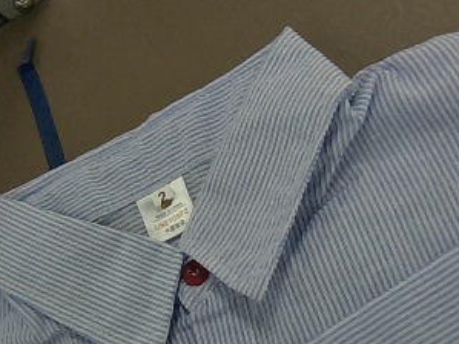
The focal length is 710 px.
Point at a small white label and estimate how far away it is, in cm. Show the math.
Position in the image: (166, 208)
Edge pixels: (144, 223), (191, 200)
Span in pixels = √((191 - 144)² + (223 - 200)²) = 52 px
Real span ≈ 2.5 cm
Distance from the camera = focal length · real span / span in pixels = 710 · 2.5 / 52 = 34.1 cm
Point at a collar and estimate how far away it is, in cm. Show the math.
Position in the image: (254, 126)
Edge pixels: (37, 308), (321, 142)
Span in pixels = √((321 - 37)² + (308 - 142)²) = 329 px
Real span ≈ 15.0 cm
Distance from the camera = focal length · real span / span in pixels = 710 · 15.0 / 329 = 32.4 cm
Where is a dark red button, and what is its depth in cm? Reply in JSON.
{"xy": [192, 272], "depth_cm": 30.9}
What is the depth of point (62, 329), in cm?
33.1
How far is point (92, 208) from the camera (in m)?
0.337
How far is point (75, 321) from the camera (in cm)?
32.3
